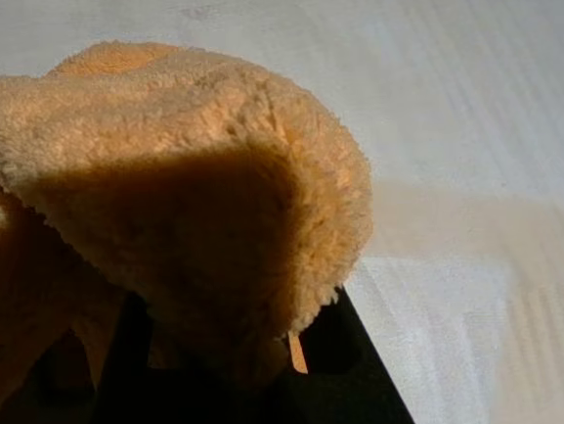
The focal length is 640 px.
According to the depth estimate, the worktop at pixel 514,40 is 0.274 meters from the camera.
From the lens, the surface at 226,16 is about 0.234 meters away.
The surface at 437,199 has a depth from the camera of 0.248 meters.
